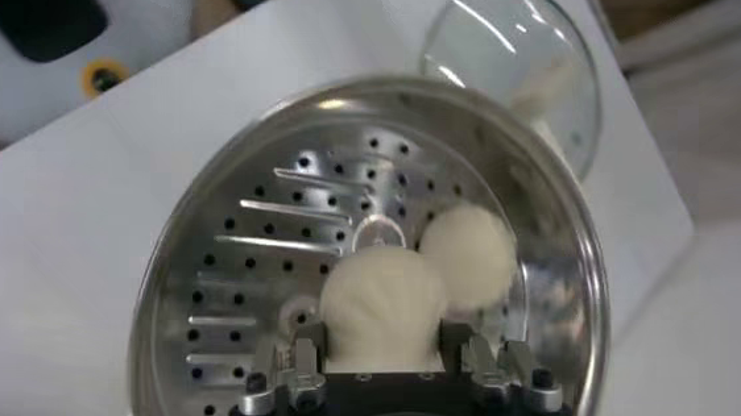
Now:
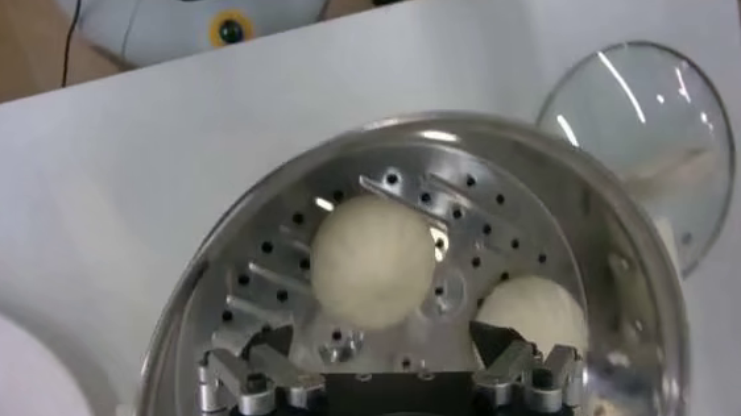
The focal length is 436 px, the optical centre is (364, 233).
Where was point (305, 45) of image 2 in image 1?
[183, 68]
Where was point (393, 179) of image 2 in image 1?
[305, 162]
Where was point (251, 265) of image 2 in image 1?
[200, 279]
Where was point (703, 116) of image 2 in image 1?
[557, 32]
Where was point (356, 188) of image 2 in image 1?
[275, 180]
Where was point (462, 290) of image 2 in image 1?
[399, 239]
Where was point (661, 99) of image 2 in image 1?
[521, 28]
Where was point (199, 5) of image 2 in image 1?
[64, 63]
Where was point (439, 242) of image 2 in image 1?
[364, 205]
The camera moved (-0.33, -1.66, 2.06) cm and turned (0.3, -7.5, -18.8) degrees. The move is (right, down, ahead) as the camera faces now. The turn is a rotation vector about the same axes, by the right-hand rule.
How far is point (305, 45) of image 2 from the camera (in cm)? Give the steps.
Same point in image 1: (183, 68)
Lens distortion: small
With the camera's turn undone = (183, 68) rotated by (-0.3, 7.5, 18.8) degrees = (305, 38)
Shift in y = 38 - 45 = -7 px, too small to triangulate
Depth: about 39.6 cm
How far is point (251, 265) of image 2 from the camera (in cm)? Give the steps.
Same point in image 1: (200, 279)
Lens distortion: small
With the camera's turn undone = (200, 279) rotated by (-0.3, 7.5, 18.8) degrees = (255, 235)
Shift in y = 235 - 265 = -30 px
Pixels from centre = 235 - 233 = 2 px
Depth = (focal length * move down - pixels from centre * move ahead) / shift = (436 * (-1.66) - 2 * 2.06) / (-30) = (-723.76 - 4.12) / (-30) = -727.88 / (-30) = 24.3 cm
